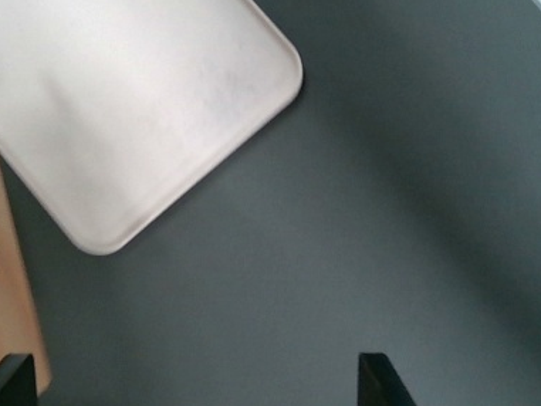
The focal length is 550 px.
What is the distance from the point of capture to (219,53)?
49.6cm

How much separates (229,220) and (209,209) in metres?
0.021

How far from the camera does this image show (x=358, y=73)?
49.7 cm

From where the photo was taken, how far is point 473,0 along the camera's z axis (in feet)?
1.614

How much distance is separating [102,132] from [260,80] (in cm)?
15.6

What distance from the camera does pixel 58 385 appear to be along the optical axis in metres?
0.521

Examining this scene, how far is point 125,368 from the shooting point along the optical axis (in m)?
0.519

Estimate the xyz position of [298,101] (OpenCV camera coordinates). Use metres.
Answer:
(0.025, -0.093, 0.499)

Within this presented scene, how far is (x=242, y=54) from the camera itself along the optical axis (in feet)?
1.627

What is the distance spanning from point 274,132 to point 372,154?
9.0 cm

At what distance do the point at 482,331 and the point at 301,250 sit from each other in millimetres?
176

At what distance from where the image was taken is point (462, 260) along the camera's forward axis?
507 mm

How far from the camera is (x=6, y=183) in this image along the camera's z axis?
0.511 meters

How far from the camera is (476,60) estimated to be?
49.5cm

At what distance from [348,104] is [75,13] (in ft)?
0.881

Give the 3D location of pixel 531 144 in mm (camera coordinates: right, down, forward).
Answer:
(230, -53, 500)

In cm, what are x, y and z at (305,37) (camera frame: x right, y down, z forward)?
(3.2, -15.1, 49.5)

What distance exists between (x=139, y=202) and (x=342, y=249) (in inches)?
7.58
